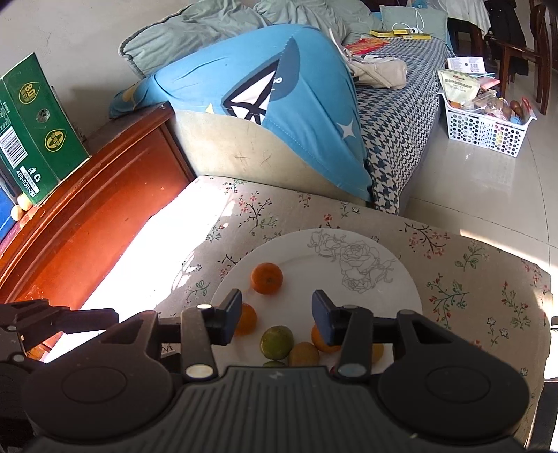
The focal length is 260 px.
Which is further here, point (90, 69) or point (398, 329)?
point (90, 69)

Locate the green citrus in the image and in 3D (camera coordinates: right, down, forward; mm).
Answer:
(276, 342), at (1, 88, 199)

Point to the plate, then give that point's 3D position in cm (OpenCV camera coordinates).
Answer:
(384,279), at (10.1, 4.2, 22.5)

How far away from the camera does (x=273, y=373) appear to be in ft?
0.18

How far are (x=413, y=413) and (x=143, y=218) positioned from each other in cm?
46.5

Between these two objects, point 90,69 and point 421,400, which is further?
point 90,69

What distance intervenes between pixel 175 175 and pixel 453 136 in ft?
3.49

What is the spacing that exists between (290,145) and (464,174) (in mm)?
835

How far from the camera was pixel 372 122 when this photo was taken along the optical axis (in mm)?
373

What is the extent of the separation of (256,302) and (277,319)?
0.03m

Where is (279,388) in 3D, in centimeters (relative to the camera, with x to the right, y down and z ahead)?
(0.1, 3.5, 5.1)

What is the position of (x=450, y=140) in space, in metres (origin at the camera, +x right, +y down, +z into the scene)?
(0.756, -0.406, 0.880)

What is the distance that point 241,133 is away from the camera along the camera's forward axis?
330 millimetres

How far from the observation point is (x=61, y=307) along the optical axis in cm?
14.5

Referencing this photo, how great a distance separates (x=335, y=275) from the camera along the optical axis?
9.87 inches

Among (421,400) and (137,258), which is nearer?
(421,400)

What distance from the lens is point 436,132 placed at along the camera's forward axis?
3.023 ft

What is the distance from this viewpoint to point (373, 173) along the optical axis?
34.2 centimetres

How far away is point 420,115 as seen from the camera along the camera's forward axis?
0.55 m

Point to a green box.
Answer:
[31,129]
